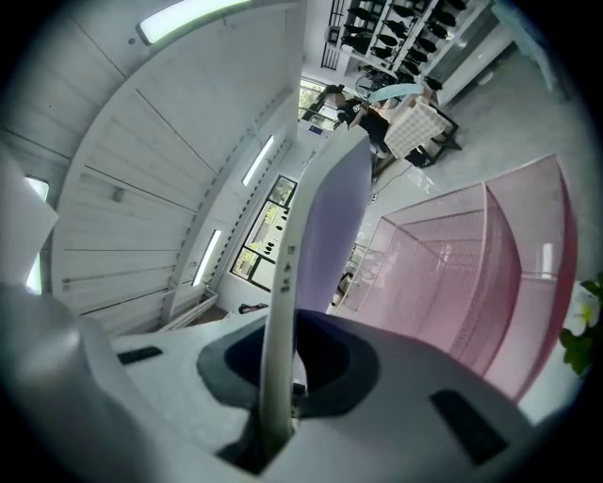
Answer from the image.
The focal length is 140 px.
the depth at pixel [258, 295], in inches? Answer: 163.8
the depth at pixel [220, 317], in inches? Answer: 140.3
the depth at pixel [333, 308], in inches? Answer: 96.6
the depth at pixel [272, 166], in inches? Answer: 162.0
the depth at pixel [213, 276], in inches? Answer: 154.6
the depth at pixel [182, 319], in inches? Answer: 87.6
